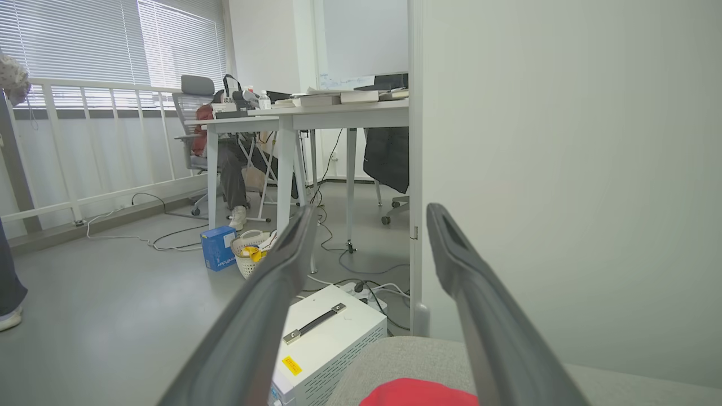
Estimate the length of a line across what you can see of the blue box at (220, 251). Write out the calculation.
Physical size ≈ 19.3 cm
Edge pixels: (216, 228), (224, 267)
Size in the image = sqrt((224 - 216)^2 + (267 - 228)^2) = 40 px
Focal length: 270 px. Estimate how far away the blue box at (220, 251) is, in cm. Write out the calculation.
Depth = focal length * physical size / size in the image = 270 * 19.3 / 40 = 130.3 cm
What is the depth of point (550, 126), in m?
0.456
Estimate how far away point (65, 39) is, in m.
1.609
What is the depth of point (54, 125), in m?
1.616
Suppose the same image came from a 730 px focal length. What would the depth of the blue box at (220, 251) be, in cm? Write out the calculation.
Depth = focal length * physical size / size in the image = 730 * 19.3 / 40 = 352.2 cm
